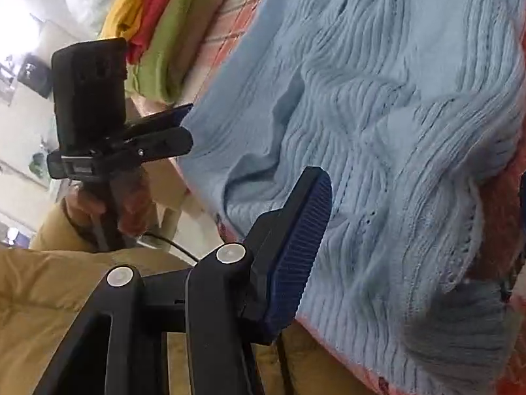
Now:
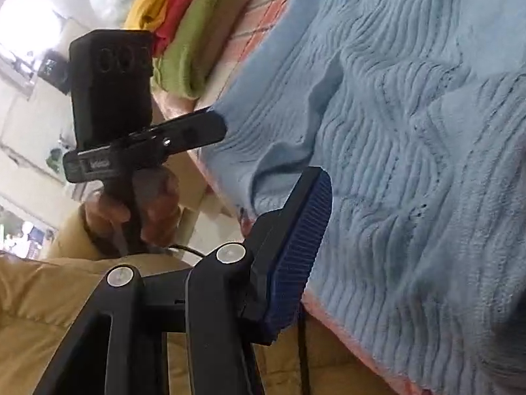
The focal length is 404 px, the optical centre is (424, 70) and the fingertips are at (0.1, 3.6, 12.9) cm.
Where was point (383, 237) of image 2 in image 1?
[338, 242]
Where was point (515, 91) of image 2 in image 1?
[442, 115]
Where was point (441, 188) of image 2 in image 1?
[387, 198]
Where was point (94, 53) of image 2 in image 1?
[75, 65]
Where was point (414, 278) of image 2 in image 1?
[364, 279]
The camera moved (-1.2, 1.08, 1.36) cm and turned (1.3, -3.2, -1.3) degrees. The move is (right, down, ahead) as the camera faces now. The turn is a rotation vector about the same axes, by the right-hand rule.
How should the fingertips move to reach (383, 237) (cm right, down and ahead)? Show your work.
In image 1: (338, 242)
Lens distortion: too large to triangulate
Estimated depth ~ 12.9 cm
Right of the camera ~ -1.4 cm
Down from the camera ~ 5.7 cm
From the fingertips = (right, down, depth) - fingertips = (-1.4, 5.7, 12.9) - (0.1, 3.6, 12.9) = (-1.5, 2.1, 0.0) cm
If I closed now, would that point be between the fingertips? no
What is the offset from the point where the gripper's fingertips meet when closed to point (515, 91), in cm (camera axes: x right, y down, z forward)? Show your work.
In image 1: (442, 115)
Lens distortion: small
Corrected for the turn = (442, 115) rotated by (-1.3, 3.2, 1.3) degrees = (464, 125)
Parallax in x = 464 - 515 = -51 px
Pixels from centre = 464 - 424 = 40 px
Depth = (focal length * move right - pixels from centre * move ahead) / parallax = (404 * (-1.2) - 40 * 1.36) / (-51) = (-484.8 - 54.4) / (-51) = -539.2 / (-51) = 10.6 cm
Right of the camera = (x - centre x) * depth / focal length = (515 - 424) * 10.6 / 404 = 2.4 cm
Down from the camera = (y - centre y) * depth / focal length = (91 - 70) * 10.6 / 404 = 0.6 cm
From the fingertips = (right, down, depth) - fingertips = (2.4, 0.6, 10.6) - (0.1, 3.6, 12.9) = (2.3, -3.0, -2.3) cm
If I closed now, would that point be between the fingertips? no
